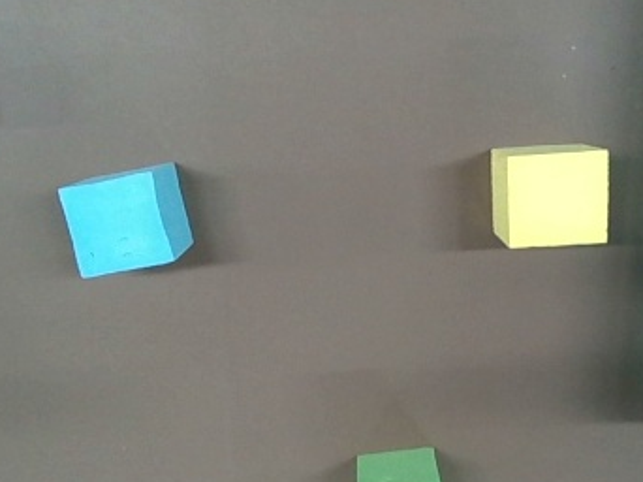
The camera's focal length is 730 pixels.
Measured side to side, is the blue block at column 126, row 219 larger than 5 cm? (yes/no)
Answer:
yes
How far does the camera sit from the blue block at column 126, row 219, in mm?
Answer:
459 mm
